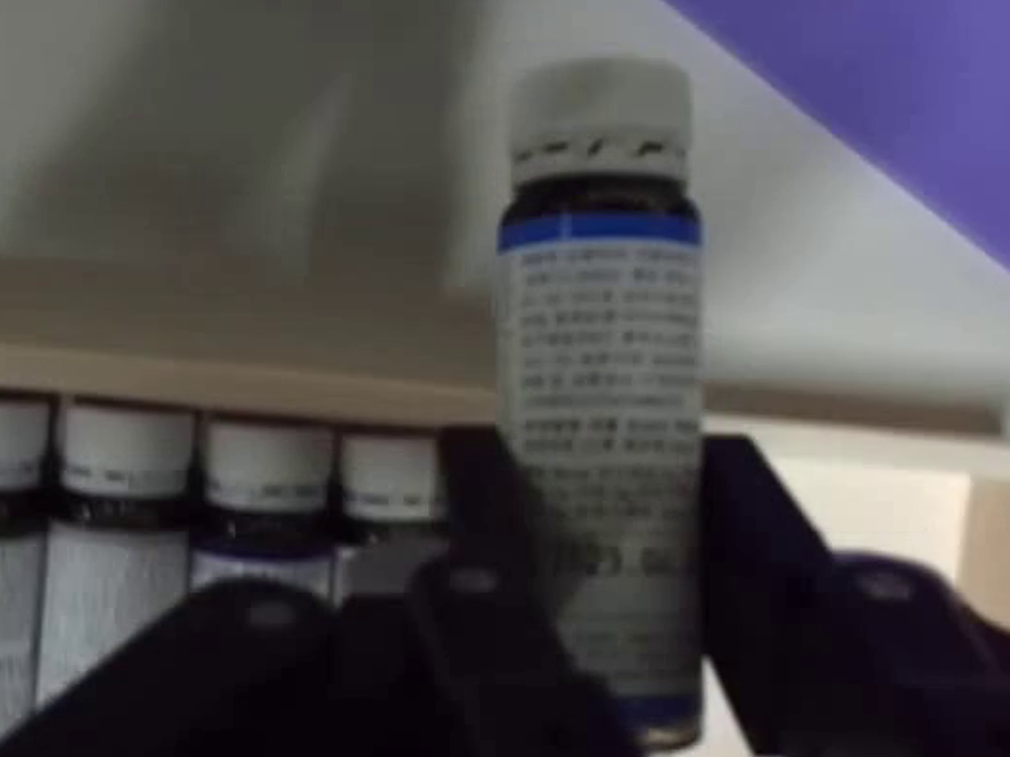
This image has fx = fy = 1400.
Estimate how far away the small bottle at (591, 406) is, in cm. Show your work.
Physical size ~ 2.3 cm
Edges: (500, 406), (702, 406)
Size in the image = 702 - 500 = 202 px
Depth = focal length * physical size / size in the image = 1400 * 2.3 / 202 = 15.9 cm
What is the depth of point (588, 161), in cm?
16.1
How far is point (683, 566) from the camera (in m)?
0.16
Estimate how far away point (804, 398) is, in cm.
26.2
